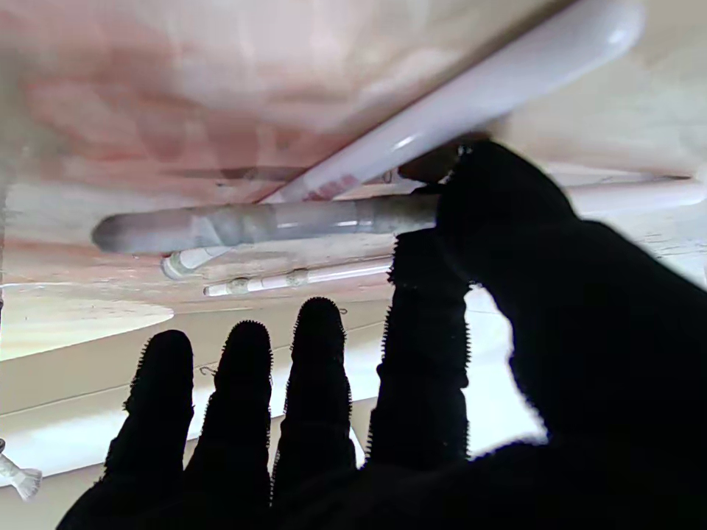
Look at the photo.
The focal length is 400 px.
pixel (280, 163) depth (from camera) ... 9 cm
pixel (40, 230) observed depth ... 11 cm
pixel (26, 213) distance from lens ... 10 cm
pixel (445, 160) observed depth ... 9 cm
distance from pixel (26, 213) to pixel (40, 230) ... 2 cm
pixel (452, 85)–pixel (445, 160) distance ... 3 cm
